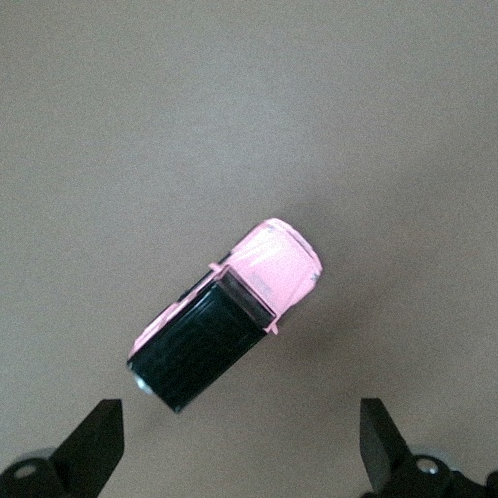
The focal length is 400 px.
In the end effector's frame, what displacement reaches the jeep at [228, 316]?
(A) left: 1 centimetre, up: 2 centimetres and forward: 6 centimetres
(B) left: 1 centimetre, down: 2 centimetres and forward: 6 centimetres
A
